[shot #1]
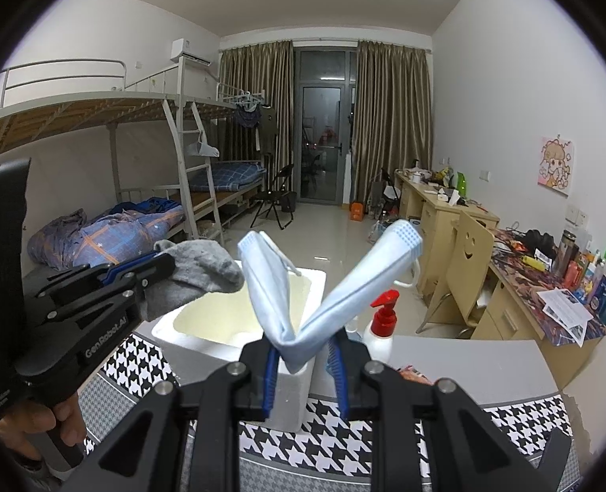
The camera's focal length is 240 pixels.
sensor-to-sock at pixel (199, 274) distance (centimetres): 18
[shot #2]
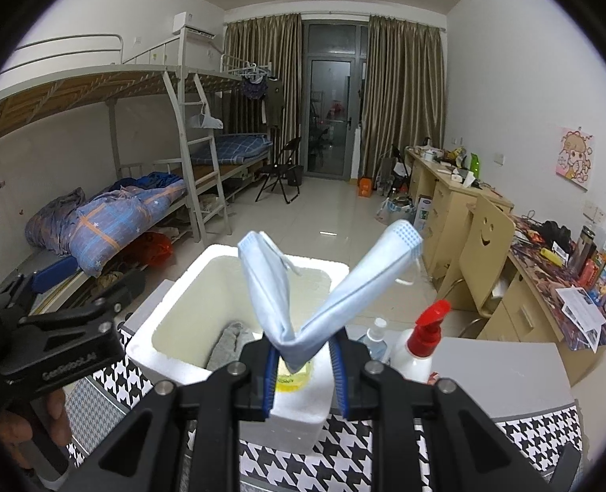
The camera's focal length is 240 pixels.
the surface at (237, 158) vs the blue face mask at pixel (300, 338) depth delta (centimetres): 259
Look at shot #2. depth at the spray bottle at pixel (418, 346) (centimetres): 18
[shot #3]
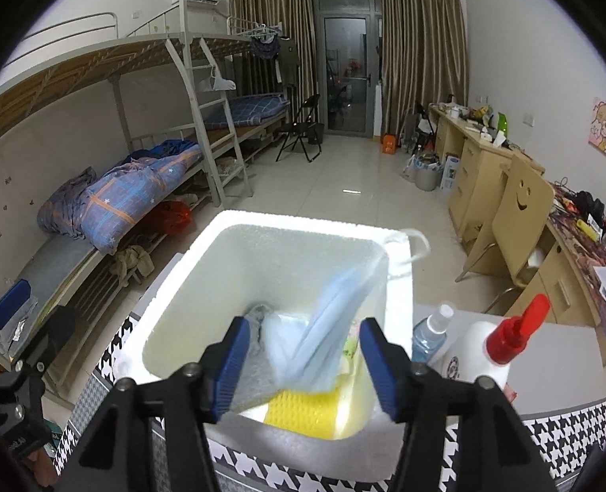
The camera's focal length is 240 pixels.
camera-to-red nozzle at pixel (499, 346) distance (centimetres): 11
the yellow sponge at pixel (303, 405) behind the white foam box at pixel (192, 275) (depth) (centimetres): 3
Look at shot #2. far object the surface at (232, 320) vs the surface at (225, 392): surface at (232, 320)
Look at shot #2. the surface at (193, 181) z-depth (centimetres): 153
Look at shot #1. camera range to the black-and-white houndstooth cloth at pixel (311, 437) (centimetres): 25
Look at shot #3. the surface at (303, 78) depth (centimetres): 281
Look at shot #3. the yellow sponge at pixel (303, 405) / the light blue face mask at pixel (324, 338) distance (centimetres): 10
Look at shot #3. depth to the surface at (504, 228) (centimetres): 81
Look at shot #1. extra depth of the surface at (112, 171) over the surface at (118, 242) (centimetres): 78
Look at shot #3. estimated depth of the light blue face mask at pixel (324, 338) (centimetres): 15
